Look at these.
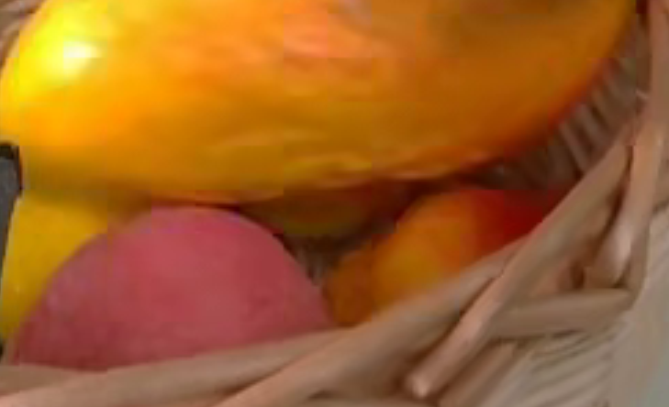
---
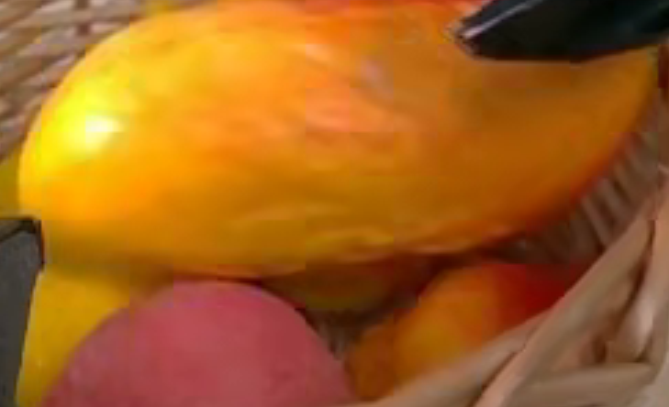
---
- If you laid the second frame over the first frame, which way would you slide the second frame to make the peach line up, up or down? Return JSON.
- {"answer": "up"}
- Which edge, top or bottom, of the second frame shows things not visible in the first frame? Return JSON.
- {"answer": "top"}
